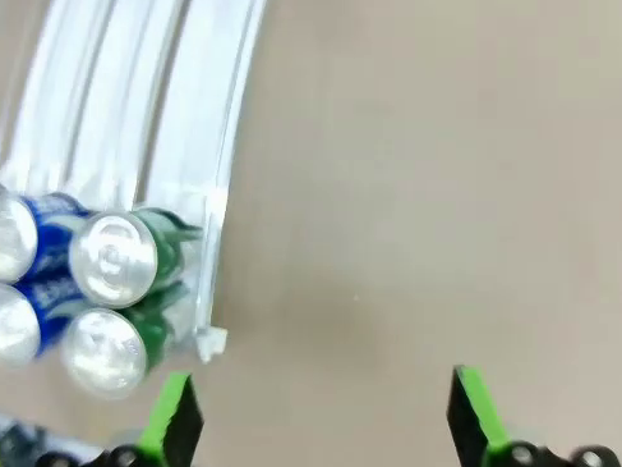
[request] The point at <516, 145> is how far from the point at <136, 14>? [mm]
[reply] 356 mm
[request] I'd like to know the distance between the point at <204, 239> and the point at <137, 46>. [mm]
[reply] 179 mm
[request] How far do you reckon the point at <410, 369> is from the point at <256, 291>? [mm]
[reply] 148 mm
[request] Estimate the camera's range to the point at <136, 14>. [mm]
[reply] 362 mm
